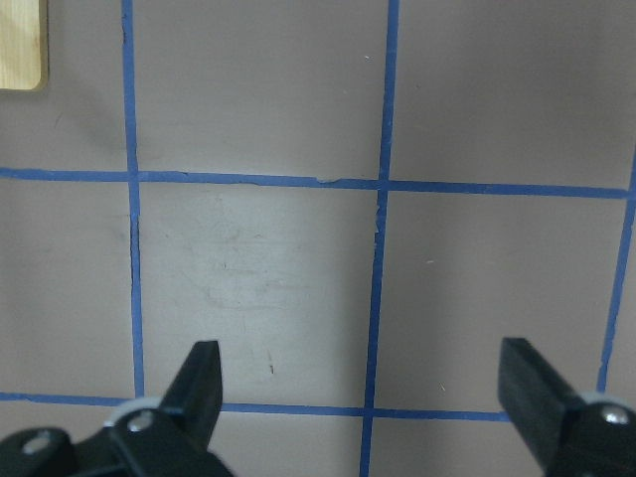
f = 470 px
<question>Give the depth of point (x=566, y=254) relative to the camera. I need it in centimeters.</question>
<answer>45.4 cm</answer>
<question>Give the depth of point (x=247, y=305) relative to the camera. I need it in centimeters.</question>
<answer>46.4 cm</answer>
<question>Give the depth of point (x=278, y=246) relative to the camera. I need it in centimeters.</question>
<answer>45.4 cm</answer>
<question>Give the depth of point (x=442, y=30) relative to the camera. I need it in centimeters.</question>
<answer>41.8 cm</answer>
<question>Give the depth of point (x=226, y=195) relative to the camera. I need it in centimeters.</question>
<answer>44.5 cm</answer>
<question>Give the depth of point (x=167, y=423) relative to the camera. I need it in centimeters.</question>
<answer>9.9 cm</answer>
